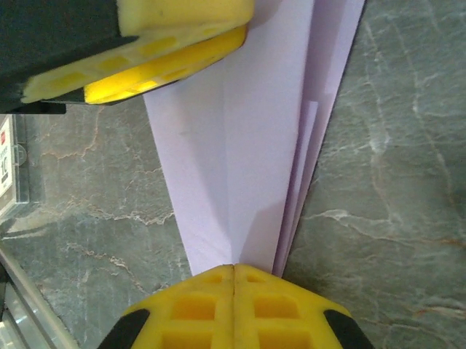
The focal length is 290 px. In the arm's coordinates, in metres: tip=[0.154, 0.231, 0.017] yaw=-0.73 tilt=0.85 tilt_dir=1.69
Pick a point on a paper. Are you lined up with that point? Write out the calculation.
Paper: pixel (227, 123)
Where the gripper would land, going straight down: (248, 275)
Offset right in the image ≈ -0.007 m
Offset up in the image ≈ 0.053 m
Image right, in the arm's axes = (cos(yaw), sin(yaw)) = (cos(-0.73), sin(-0.73)) = (0.745, -0.667)
Image up, in the arm's axes = (-sin(yaw), cos(yaw)) = (0.667, 0.745)
Move = offset right × image right + offset up × image up = -0.007 × (0.745, -0.667) + 0.053 × (0.667, 0.745) = (0.030, 0.044) m
Goal = tip + move = (0.154, 0.231) + (0.030, 0.044) = (0.184, 0.275) m
Distance to move = √(0.030² + 0.044²) = 0.053 m
Lined up (within 0.02 m)? 0.053 ≥ 0.02, so no
